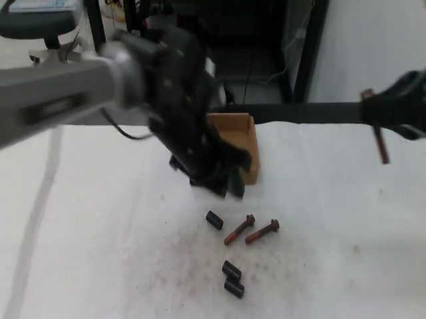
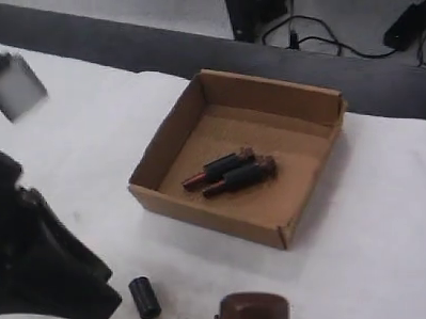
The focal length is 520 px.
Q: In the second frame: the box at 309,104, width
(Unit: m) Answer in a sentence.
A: The estimated width of the box at 309,104 is 0.163 metres.
